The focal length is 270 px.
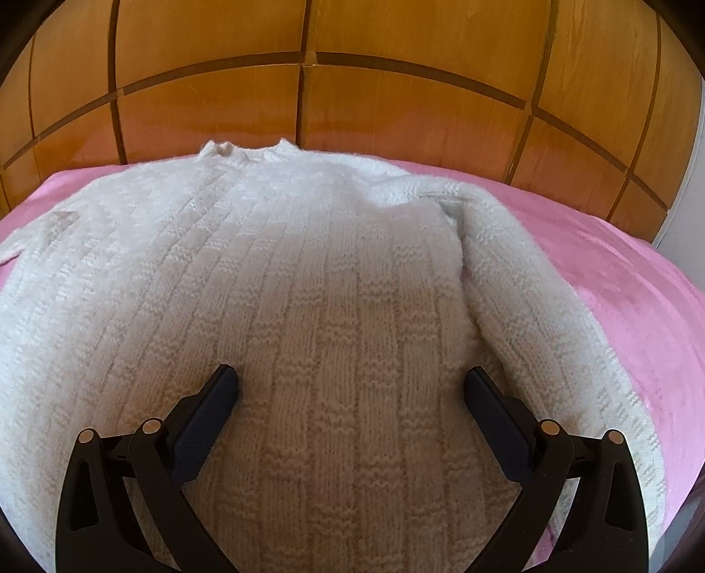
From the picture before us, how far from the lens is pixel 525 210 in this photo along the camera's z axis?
0.32 meters

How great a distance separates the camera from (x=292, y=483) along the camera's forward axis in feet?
0.24

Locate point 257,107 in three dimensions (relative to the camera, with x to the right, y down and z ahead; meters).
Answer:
(-0.149, -0.282, 0.346)

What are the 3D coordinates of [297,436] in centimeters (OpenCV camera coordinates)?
(-2.0, 5.3, 8.6)

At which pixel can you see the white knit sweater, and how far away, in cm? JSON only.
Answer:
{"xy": [307, 285], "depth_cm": 13.2}

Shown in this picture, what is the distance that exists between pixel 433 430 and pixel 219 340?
0.10m

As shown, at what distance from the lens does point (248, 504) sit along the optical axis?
66 millimetres

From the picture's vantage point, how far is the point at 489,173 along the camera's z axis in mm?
430

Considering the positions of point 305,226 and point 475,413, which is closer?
point 475,413

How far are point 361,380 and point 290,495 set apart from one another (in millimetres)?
52

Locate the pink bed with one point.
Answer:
(619, 285)

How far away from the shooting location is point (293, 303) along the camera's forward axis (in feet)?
0.41

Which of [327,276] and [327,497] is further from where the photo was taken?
[327,276]

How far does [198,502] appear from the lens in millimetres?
62

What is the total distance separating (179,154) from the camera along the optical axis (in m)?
0.38

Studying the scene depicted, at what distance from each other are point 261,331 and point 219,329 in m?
0.02

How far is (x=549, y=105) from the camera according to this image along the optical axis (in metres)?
0.32

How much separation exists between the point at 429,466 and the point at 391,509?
0.02 metres
